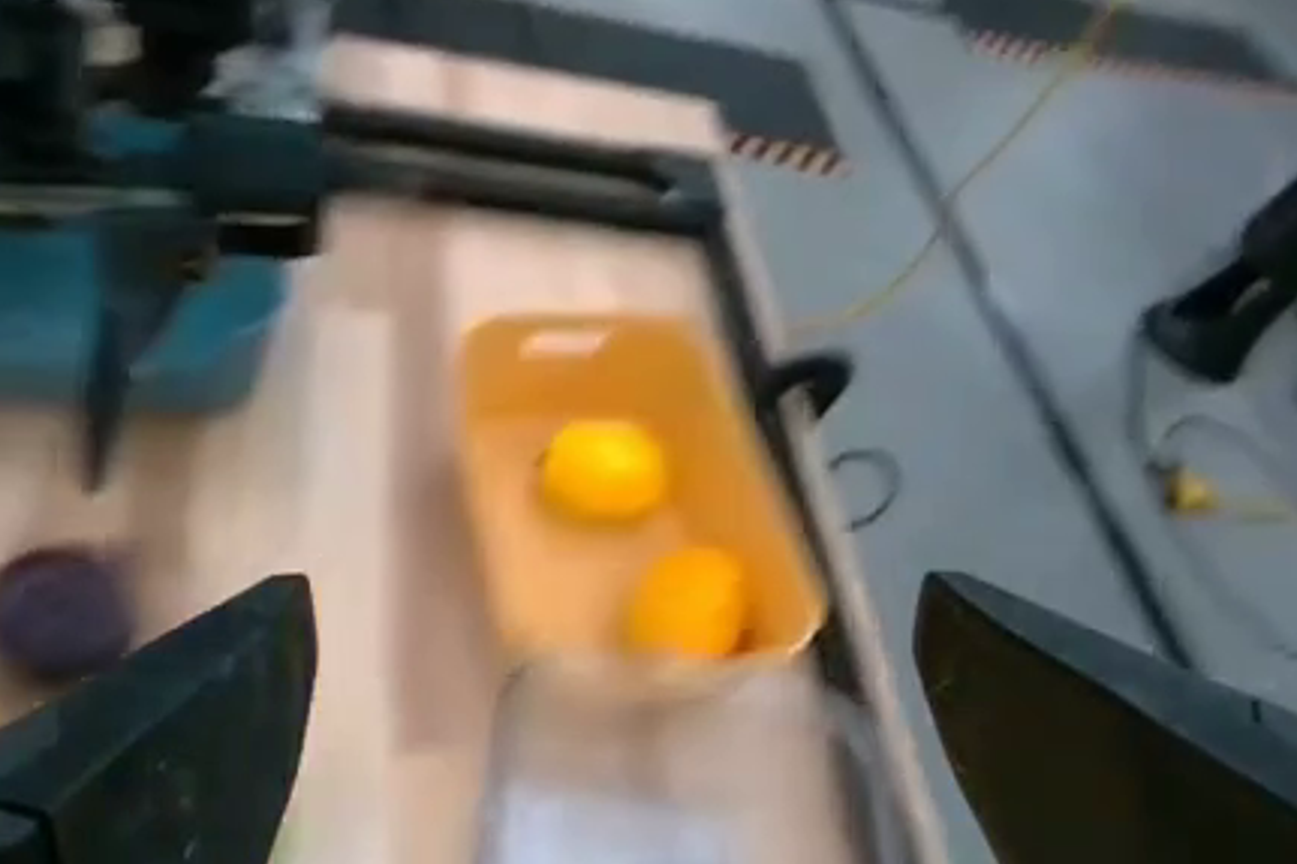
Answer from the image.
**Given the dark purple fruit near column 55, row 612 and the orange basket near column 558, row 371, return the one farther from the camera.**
orange basket

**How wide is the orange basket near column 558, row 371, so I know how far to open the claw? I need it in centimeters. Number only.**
15.5

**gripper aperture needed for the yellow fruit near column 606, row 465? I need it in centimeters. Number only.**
6.6

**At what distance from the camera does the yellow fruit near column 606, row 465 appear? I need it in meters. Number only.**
0.510

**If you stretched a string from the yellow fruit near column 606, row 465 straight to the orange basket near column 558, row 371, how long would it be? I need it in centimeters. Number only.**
6.4

